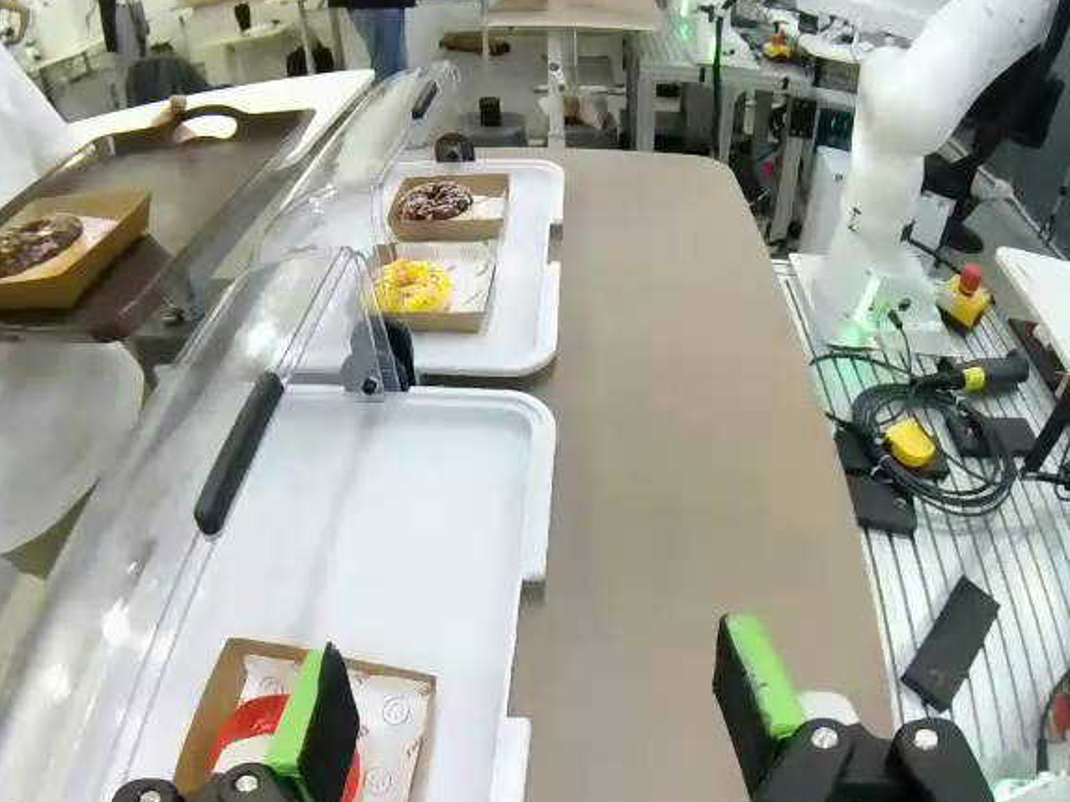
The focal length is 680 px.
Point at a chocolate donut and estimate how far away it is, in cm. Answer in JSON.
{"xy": [429, 202], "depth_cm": 78.0}
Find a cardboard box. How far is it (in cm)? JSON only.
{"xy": [56, 282], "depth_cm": 35.8}
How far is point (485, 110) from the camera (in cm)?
218.2
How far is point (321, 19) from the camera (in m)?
3.184
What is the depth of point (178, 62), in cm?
263.0
